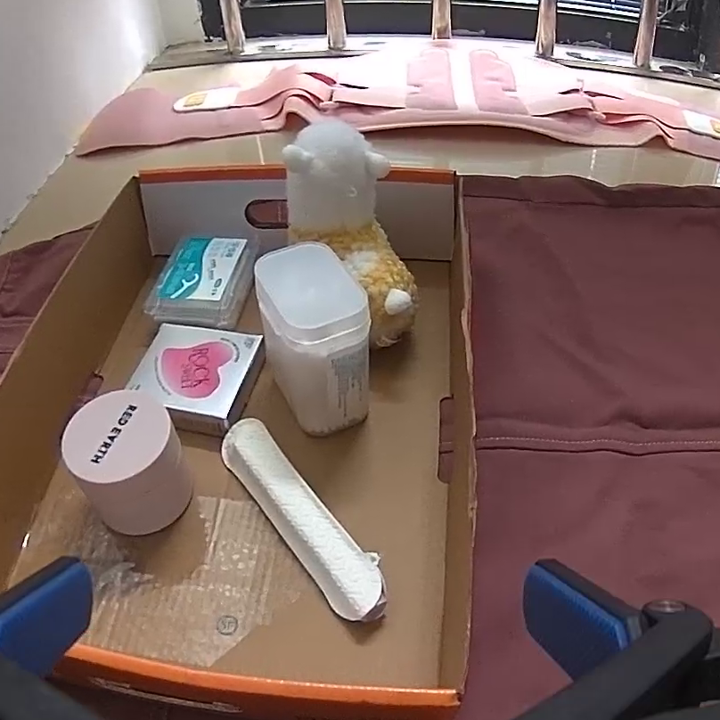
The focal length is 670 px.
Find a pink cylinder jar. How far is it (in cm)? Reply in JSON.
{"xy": [124, 456], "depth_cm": 29.8}
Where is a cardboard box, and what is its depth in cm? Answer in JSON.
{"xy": [208, 613], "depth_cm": 29.9}
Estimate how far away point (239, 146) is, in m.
0.609
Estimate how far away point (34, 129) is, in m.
0.583
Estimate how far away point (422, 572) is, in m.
0.306
